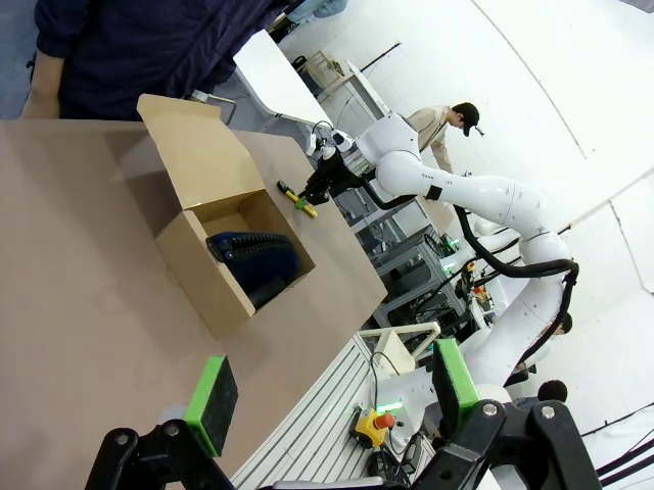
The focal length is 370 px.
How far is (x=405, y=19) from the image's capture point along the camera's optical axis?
12.195 ft

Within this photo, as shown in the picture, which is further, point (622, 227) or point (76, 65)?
point (622, 227)

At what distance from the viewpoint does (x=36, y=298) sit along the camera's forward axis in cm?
33.4

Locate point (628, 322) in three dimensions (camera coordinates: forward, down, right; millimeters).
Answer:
(3002, 773, 3258)

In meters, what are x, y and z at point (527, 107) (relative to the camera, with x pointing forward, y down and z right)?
(3.463, -1.574, 2.207)

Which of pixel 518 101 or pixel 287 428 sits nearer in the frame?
pixel 287 428

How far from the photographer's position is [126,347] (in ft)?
1.344

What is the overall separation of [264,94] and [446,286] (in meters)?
1.847

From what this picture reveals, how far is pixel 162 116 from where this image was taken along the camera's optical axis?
0.529 m

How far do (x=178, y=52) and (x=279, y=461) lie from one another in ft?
2.654

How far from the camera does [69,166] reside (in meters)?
0.448

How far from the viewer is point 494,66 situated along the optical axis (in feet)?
11.446

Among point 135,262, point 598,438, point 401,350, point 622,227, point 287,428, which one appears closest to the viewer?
point 135,262

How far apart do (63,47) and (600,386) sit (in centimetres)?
393.6

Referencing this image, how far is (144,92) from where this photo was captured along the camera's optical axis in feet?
2.027

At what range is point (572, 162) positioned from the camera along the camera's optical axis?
3.396 m

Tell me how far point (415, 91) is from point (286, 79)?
2957 millimetres

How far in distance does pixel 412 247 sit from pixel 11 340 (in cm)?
265.2

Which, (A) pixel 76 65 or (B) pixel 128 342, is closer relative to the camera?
(B) pixel 128 342

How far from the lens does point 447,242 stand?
2835 mm

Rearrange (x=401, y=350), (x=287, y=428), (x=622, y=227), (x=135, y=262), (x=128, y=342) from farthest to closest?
(x=622, y=227)
(x=401, y=350)
(x=287, y=428)
(x=135, y=262)
(x=128, y=342)

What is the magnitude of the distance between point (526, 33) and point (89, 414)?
15.128 ft

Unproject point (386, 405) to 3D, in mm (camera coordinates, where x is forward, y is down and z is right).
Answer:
(984, 442, 169)
